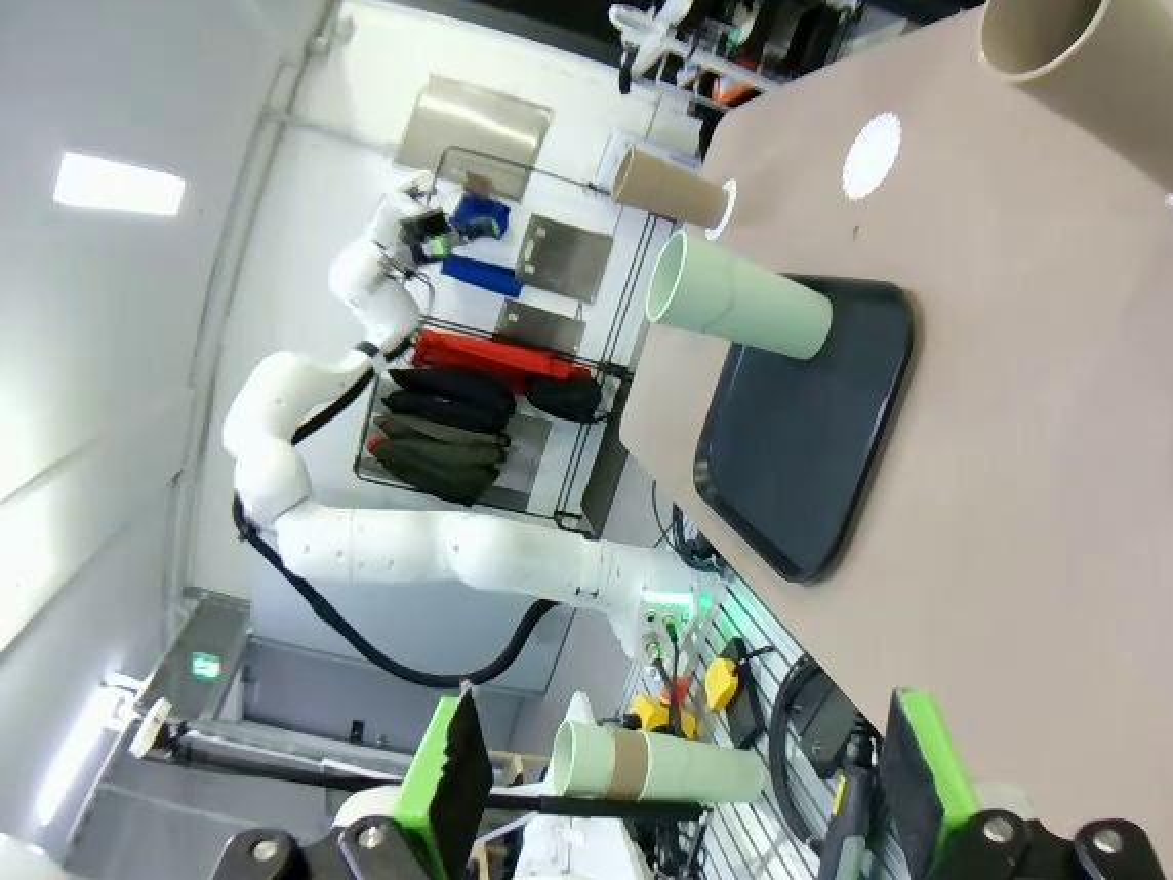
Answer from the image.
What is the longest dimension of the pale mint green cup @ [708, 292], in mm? close to 171 mm
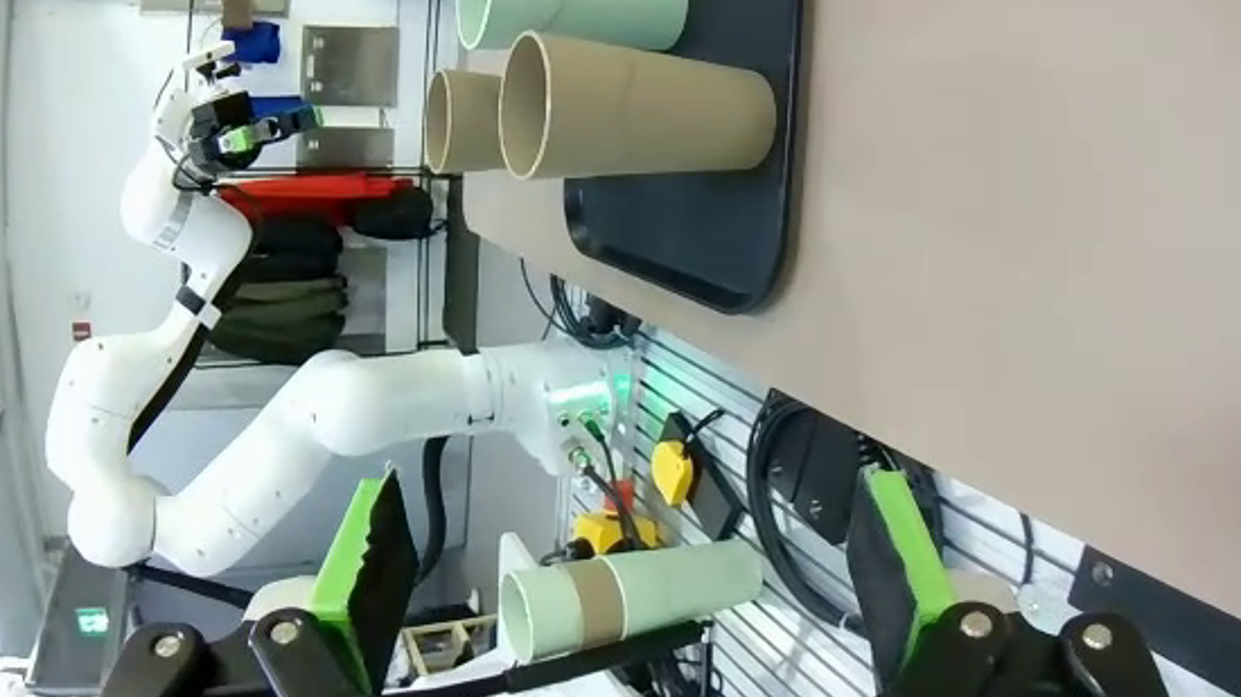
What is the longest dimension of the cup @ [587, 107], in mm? close to 172 mm
